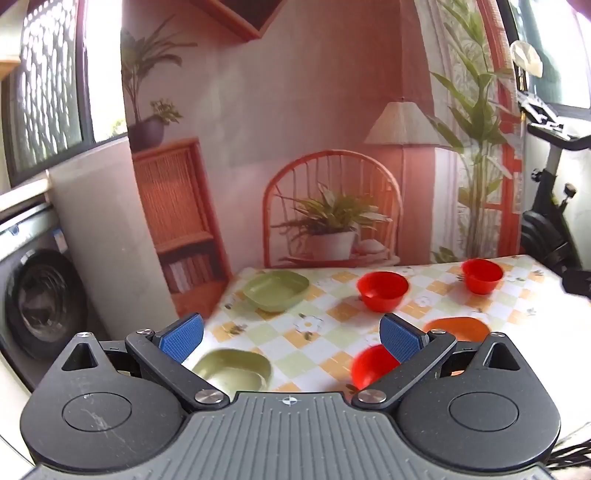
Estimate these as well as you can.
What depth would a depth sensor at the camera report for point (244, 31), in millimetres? roughly 548 mm
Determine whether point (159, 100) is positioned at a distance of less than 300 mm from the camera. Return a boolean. false
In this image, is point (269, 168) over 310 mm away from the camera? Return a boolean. true
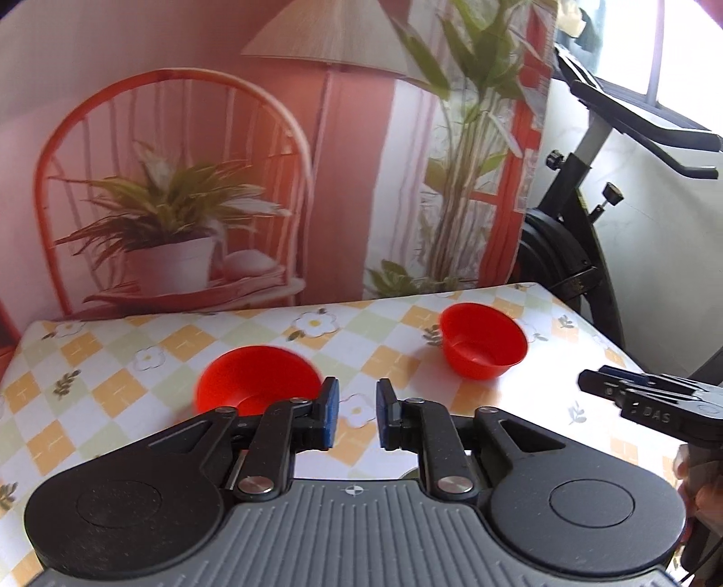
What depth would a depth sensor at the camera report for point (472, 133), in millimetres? roughly 535 mm
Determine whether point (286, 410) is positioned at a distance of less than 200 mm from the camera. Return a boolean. true
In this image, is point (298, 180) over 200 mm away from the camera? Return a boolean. true
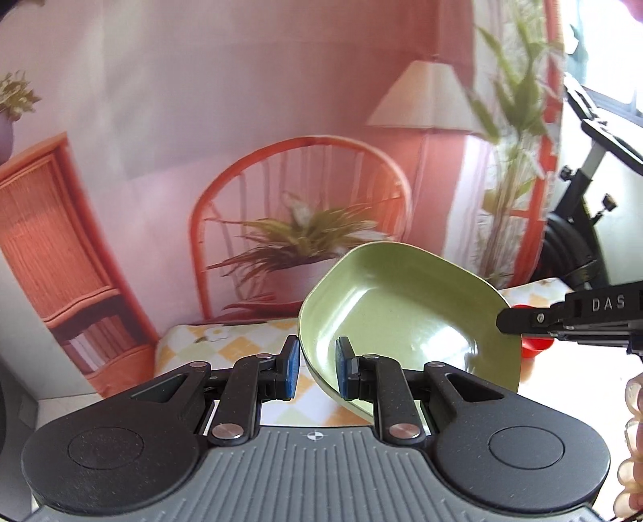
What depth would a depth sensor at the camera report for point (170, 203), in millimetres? roughly 406 mm
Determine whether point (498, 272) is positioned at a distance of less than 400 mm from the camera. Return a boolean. false
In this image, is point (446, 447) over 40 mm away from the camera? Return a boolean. true
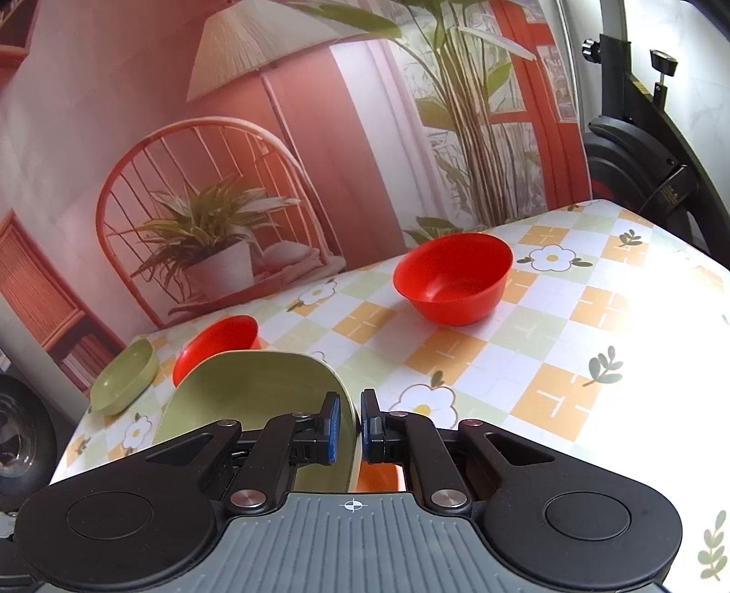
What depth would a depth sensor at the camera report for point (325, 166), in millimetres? roughly 511 mm
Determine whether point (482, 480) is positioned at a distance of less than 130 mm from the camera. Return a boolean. true
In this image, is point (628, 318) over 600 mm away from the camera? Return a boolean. false
